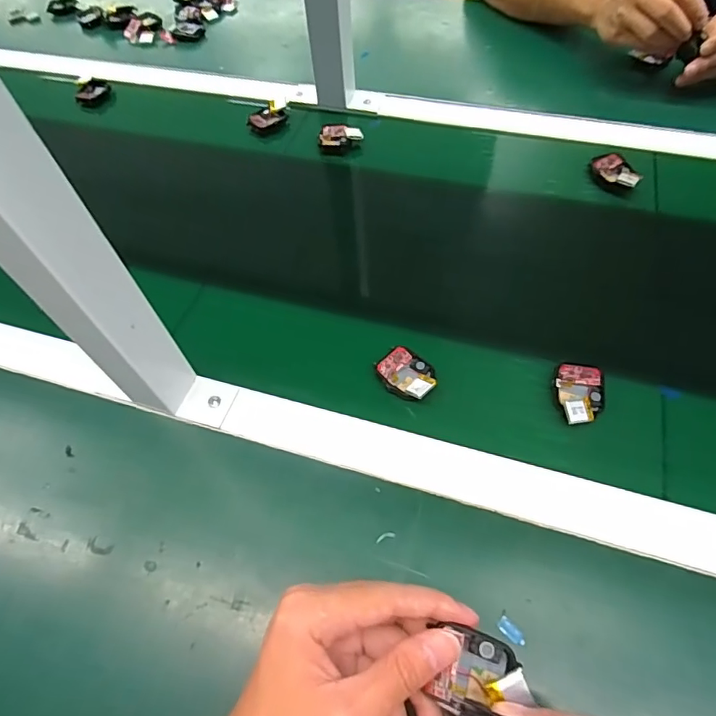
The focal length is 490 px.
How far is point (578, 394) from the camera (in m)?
0.374
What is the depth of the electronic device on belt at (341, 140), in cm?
57.7
